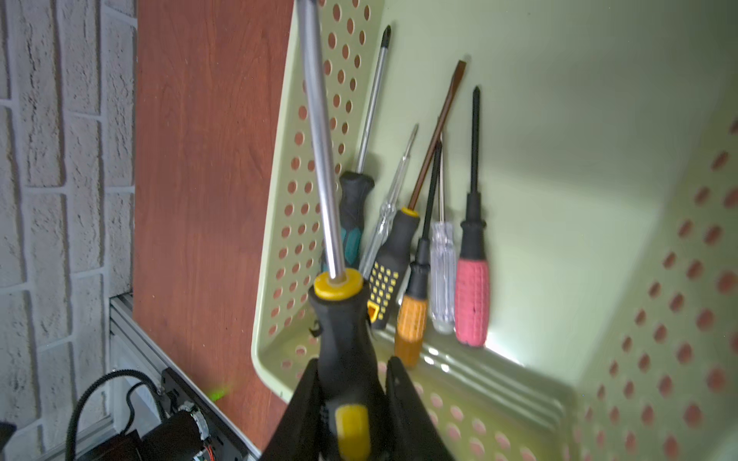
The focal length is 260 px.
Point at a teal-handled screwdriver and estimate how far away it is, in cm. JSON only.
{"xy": [357, 183], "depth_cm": 19.9}
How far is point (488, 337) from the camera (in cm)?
18.6
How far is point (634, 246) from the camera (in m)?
0.14
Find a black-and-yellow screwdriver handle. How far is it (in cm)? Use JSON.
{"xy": [357, 410], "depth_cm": 7.2}
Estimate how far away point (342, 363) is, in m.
0.07
